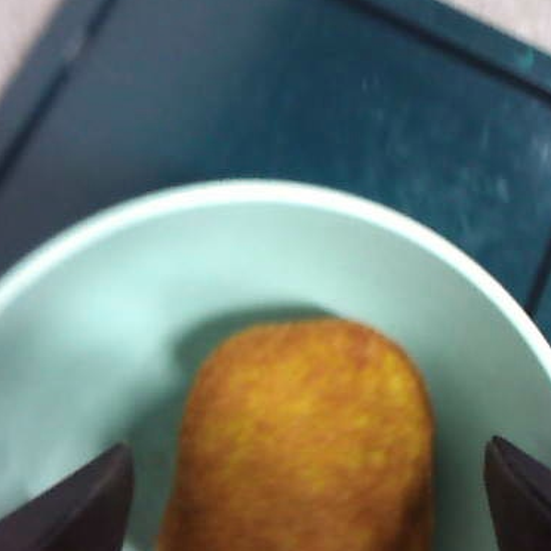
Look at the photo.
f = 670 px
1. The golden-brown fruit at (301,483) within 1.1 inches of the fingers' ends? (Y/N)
Y
